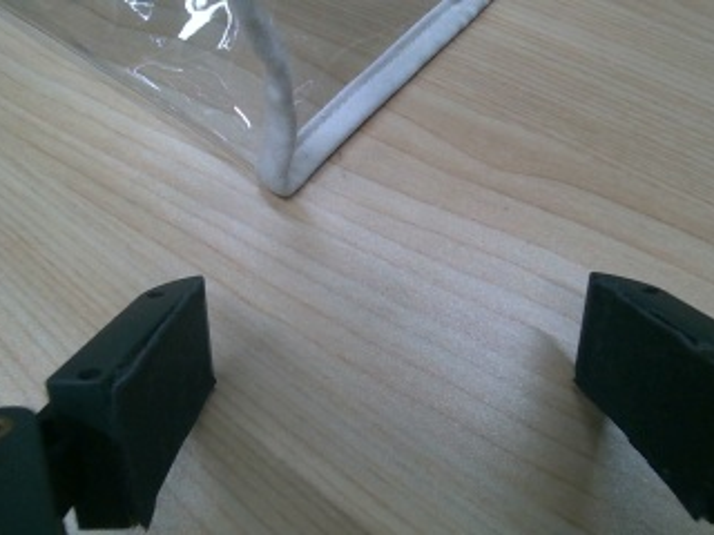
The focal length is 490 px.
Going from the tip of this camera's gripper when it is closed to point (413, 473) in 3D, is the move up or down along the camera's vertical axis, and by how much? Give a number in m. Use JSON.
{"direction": "down", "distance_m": 0.034}

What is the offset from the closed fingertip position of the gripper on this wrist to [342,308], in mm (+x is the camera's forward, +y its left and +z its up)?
(0, 11, -3)

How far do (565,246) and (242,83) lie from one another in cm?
10.5

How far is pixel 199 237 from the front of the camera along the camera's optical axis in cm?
12.2

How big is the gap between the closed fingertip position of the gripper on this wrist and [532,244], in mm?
39

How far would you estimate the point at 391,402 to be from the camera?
0.336 feet

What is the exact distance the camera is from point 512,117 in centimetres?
14.3

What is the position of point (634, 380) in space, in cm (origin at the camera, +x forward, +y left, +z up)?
(7.5, -4.3, -1.7)

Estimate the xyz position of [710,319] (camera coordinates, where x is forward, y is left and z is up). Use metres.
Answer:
(0.069, -0.051, -0.007)

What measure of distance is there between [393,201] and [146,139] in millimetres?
73

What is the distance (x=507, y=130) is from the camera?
140 mm

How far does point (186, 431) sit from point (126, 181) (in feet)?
0.265

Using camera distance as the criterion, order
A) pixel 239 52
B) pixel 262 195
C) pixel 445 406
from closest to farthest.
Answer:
pixel 445 406 < pixel 262 195 < pixel 239 52

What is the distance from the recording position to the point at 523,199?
0.128 meters

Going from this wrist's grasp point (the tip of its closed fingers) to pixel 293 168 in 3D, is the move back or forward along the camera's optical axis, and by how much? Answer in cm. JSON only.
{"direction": "forward", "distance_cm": 1.8}

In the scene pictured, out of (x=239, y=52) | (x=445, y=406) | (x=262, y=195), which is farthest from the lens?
(x=239, y=52)

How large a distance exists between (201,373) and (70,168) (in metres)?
0.085

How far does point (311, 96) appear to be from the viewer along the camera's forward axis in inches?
5.77

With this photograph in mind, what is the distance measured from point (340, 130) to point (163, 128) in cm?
5.1

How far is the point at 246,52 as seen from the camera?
0.157 metres

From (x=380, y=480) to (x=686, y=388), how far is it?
2.20 inches

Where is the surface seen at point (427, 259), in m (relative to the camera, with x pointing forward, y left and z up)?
(0.119, -0.017, 0.002)

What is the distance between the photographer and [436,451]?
9.8 cm

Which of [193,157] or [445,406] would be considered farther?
[193,157]

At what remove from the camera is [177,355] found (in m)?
0.074

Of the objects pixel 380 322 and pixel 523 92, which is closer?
pixel 380 322

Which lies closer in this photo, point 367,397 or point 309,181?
point 367,397
